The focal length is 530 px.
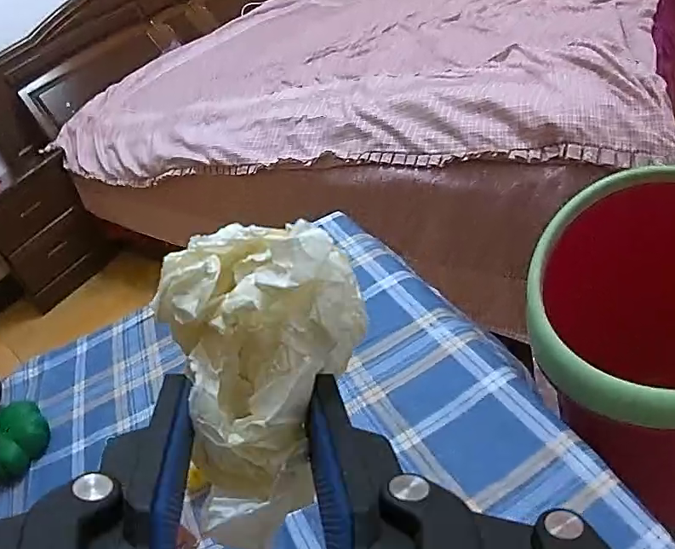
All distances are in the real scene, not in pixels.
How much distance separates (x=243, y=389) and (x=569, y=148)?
0.684 metres

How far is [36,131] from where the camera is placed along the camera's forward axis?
191.8 centimetres

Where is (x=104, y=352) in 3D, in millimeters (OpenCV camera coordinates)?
(-239, 83, 499)

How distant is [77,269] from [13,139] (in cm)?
67.0

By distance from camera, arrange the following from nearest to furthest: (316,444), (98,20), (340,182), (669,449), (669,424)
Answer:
1. (316,444)
2. (669,424)
3. (669,449)
4. (340,182)
5. (98,20)

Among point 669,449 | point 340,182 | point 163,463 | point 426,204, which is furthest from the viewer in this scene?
point 340,182

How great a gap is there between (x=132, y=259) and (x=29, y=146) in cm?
72.8

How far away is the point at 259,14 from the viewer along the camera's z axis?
2337 mm

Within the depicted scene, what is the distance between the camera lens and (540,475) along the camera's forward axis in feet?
0.872

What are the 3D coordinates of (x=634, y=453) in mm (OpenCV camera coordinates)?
(195, 113, 284)

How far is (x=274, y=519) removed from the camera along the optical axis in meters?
0.116

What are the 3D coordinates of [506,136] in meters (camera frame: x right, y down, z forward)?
(0.259, -0.202, 0.743)

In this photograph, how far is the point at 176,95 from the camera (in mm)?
1737

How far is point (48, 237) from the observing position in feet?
5.823

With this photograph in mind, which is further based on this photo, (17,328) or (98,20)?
(98,20)

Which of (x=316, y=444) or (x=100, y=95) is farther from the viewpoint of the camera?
(x=100, y=95)

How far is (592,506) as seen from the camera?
0.782 feet

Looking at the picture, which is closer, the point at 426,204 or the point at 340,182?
the point at 426,204

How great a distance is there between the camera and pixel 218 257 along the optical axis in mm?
123

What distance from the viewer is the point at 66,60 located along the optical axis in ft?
6.432

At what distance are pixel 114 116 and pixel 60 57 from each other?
576mm

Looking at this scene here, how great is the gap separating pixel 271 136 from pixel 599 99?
0.690 meters

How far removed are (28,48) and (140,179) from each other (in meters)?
1.096
